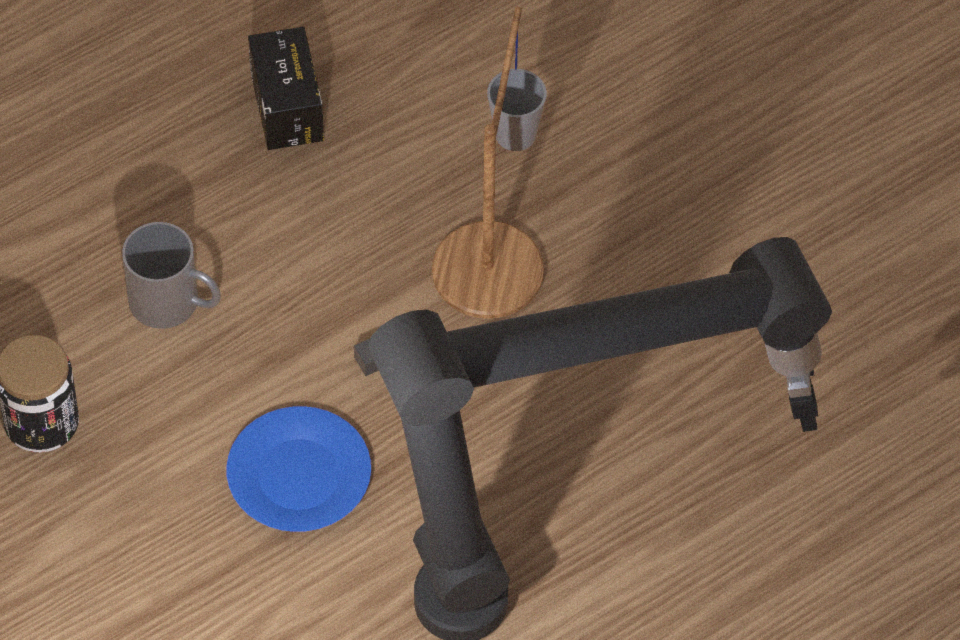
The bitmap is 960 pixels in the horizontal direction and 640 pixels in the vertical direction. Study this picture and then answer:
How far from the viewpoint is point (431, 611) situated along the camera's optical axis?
14.900 feet

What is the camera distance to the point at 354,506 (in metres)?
4.632

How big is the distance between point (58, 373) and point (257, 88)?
0.506 meters

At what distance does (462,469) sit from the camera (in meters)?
4.275

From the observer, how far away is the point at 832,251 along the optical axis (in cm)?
484.3

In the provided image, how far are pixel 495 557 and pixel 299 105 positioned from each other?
26.95 inches

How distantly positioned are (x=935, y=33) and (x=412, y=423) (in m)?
1.192

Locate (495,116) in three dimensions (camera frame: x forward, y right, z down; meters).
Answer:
(4.613, 0.018, -0.232)

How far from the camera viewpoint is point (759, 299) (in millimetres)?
4285

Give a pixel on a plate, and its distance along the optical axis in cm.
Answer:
(298,469), 467.3 cm

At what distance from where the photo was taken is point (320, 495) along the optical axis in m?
4.655

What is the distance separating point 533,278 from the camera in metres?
4.803

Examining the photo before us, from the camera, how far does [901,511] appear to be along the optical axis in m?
4.654

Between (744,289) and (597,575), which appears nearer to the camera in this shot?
(744,289)

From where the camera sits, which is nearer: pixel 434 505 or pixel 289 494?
pixel 434 505

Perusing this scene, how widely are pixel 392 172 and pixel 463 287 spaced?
0.194 meters

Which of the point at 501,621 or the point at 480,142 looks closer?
the point at 501,621

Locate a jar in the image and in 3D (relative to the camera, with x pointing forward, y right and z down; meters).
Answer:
(37, 394), at (4.580, -0.501, 0.084)

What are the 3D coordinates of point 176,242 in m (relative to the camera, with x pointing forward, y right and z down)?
(4.757, -0.357, -0.091)
